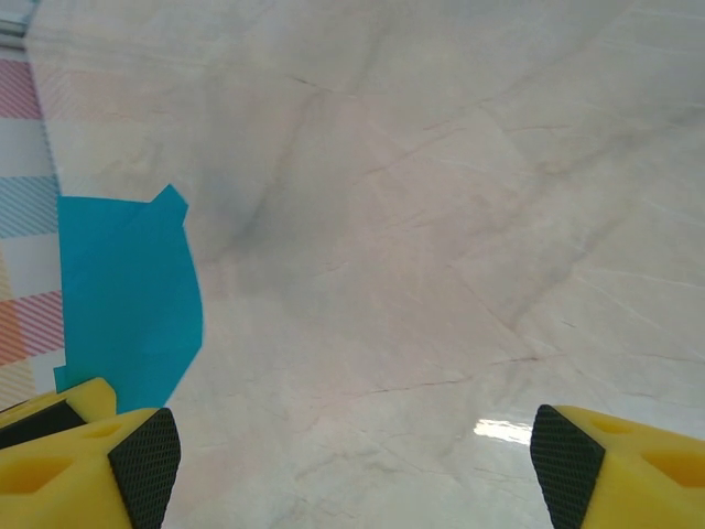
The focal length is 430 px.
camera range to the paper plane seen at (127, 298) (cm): 26.4
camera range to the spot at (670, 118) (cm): 14.7
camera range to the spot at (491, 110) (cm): 18.8
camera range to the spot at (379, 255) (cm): 24.5
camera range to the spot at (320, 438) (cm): 31.4
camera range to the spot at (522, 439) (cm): 20.7
